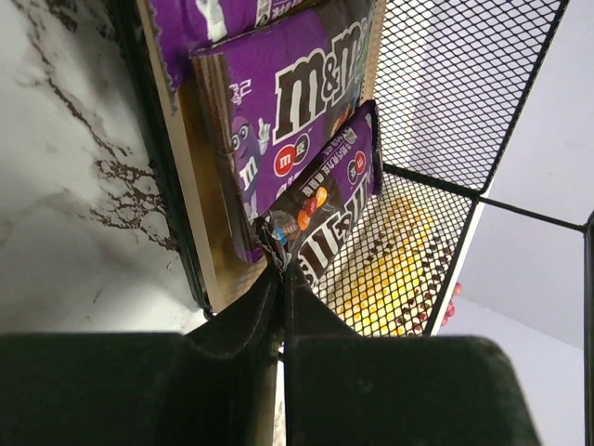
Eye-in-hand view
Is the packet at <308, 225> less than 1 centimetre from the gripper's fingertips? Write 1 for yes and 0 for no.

0

